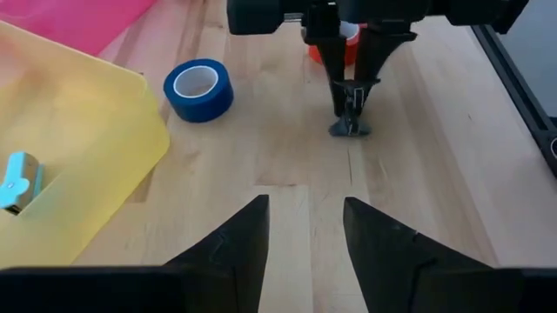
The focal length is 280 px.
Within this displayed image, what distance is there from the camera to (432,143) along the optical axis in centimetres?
23.6

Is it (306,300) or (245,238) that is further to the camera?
(306,300)

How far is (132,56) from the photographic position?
32.6 cm

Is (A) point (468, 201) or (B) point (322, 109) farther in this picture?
(B) point (322, 109)

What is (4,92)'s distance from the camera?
0.311m

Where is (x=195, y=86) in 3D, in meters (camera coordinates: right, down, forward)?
(-0.083, -0.071, 0.274)

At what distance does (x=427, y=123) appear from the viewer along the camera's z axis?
0.807 ft

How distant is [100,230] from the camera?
0.217 metres

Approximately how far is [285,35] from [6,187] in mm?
294

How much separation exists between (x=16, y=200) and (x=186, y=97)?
148mm

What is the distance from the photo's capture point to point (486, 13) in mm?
188

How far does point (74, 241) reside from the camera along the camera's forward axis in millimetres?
196

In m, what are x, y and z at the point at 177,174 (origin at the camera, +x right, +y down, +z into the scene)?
(-0.087, 0.013, 0.239)

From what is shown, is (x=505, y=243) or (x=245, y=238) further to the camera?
(x=505, y=243)

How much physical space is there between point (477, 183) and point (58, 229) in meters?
0.297

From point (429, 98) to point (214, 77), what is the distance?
20.2cm

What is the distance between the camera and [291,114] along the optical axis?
264 millimetres

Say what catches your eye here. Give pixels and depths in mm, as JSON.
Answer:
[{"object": "black stapler remover", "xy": [350, 111], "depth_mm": 241}]
